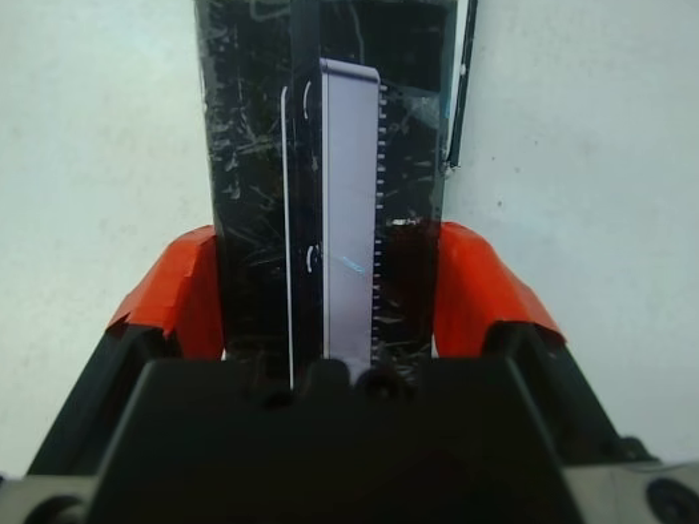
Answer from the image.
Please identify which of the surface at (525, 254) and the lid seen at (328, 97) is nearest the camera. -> The lid seen at (328, 97) is closer to the camera.
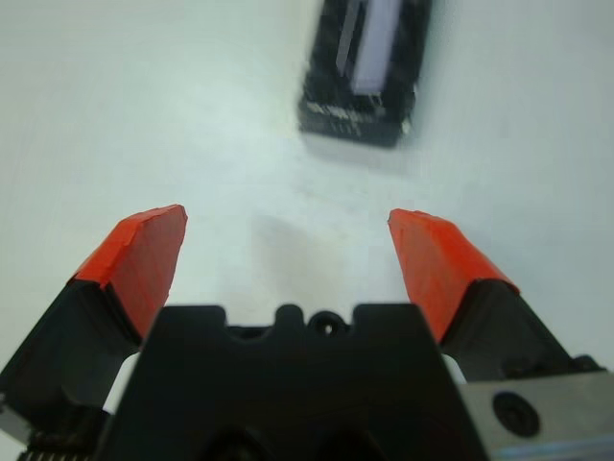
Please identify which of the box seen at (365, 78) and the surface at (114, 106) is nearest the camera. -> The box seen at (365, 78) is closer to the camera.
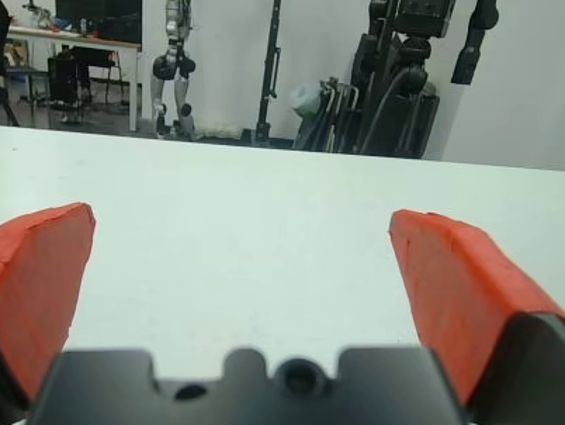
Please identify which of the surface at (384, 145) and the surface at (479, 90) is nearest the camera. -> The surface at (384, 145) is closer to the camera.
